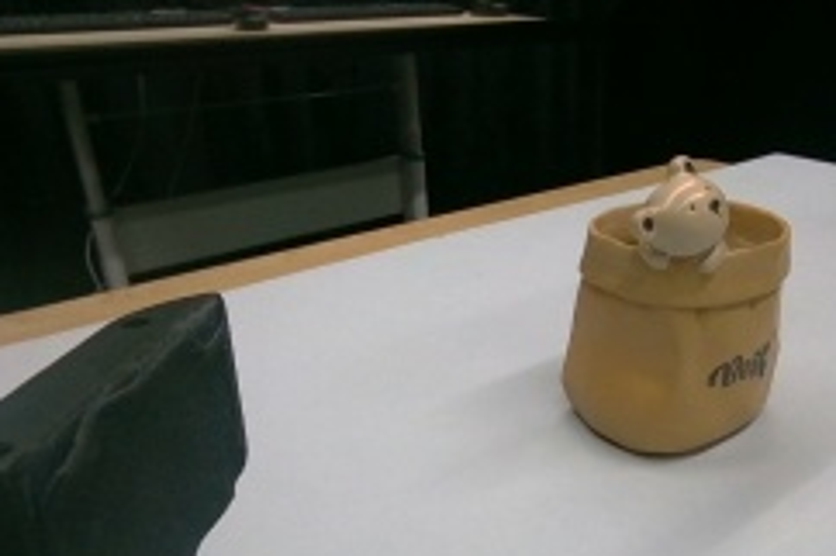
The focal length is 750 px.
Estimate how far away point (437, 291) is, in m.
0.432
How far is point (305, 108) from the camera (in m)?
1.842
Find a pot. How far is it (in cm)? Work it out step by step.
Position in the image: (682, 336)
Edge pixels: (655, 453), (701, 177)
Size in the image = √((701 - 655)² + (453 - 177)²) = 280 px
Actual size ≈ 10.1 cm
Depth = focal length × actual size / size in the image = 750 × 10.1 / 280 = 27.1 cm
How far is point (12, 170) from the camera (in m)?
1.644
